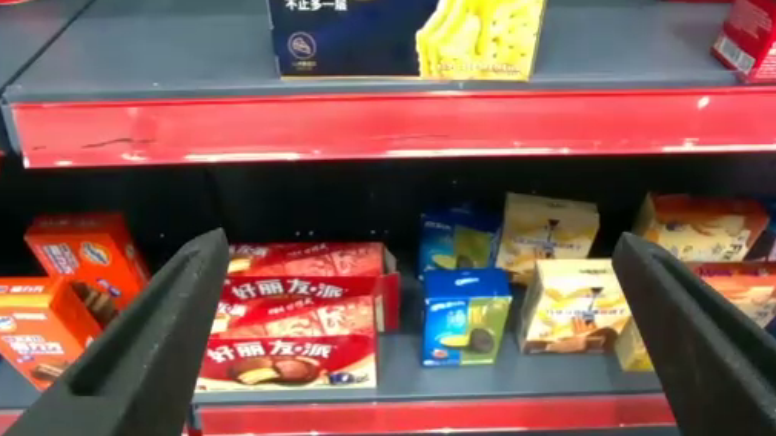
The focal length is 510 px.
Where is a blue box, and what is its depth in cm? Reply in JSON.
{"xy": [469, 293], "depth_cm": 57.0}
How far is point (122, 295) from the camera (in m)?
0.644
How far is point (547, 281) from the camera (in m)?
0.578
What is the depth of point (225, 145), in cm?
32.4
